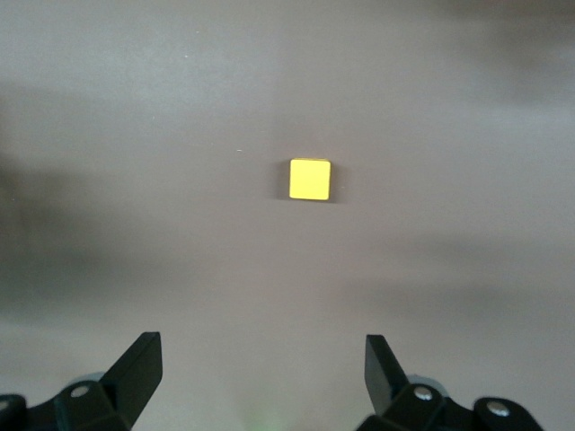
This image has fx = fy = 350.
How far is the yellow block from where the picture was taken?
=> 43.6 centimeters.
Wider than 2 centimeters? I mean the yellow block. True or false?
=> True.
